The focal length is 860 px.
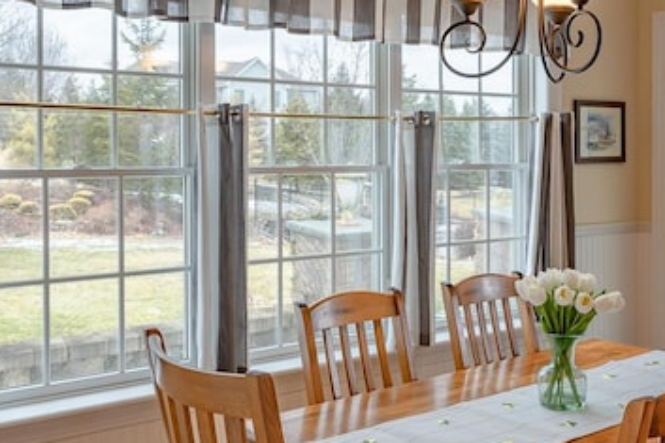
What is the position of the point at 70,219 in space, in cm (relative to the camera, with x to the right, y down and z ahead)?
(-83, -1, 282)

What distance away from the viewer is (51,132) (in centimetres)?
278

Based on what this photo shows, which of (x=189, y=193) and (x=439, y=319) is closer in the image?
(x=189, y=193)

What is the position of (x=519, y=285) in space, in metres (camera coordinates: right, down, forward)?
(0.49, 0.17, 2.22)

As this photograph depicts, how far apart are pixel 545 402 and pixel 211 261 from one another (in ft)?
4.07

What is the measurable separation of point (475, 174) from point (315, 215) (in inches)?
34.0

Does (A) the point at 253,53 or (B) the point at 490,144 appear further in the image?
(B) the point at 490,144

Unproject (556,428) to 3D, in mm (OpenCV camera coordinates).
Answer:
(548, 507, 2048)

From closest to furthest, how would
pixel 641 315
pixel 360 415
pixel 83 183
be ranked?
1. pixel 360 415
2. pixel 83 183
3. pixel 641 315

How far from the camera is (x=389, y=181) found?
342 centimetres

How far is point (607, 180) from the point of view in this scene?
418 cm

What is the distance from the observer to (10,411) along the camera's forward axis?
8.83 feet

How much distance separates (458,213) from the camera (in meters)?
3.71

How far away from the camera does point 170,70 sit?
2980 millimetres

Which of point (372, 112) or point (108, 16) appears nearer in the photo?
point (108, 16)

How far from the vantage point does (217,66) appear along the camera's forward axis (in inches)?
120

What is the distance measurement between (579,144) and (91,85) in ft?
7.57

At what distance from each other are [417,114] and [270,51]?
0.62 m

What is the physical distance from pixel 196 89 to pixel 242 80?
0.62ft

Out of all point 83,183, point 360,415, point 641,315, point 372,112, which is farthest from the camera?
point 641,315

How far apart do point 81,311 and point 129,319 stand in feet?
0.52

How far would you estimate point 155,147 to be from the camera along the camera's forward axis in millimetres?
2967

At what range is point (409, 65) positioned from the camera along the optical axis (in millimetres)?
3533
